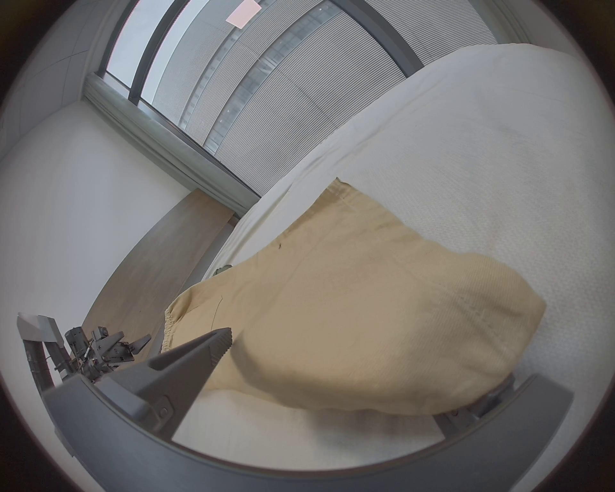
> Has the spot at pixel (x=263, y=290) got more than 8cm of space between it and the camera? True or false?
true
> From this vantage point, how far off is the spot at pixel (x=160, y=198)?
96.8cm
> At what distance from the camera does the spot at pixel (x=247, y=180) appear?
118.8cm
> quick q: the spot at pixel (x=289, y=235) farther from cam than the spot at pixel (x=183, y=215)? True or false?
false
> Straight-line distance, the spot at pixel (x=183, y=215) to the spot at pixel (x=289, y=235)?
115.9cm
